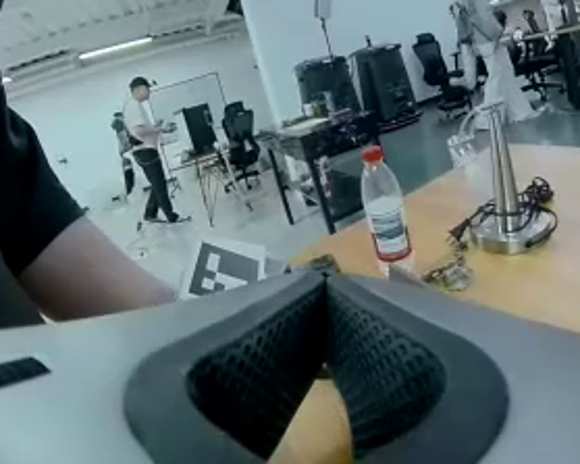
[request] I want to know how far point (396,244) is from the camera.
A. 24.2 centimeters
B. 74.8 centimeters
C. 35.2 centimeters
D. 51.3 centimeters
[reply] D. 51.3 centimeters
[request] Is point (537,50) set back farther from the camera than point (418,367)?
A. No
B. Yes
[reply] B. Yes
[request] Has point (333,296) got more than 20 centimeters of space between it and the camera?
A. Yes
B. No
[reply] B. No
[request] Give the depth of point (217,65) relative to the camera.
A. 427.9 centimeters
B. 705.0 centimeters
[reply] A. 427.9 centimeters
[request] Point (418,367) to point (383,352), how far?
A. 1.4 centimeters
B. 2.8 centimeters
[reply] A. 1.4 centimeters
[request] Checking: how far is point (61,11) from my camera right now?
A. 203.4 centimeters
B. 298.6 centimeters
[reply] B. 298.6 centimeters
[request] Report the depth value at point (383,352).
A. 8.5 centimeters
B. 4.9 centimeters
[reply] A. 8.5 centimeters
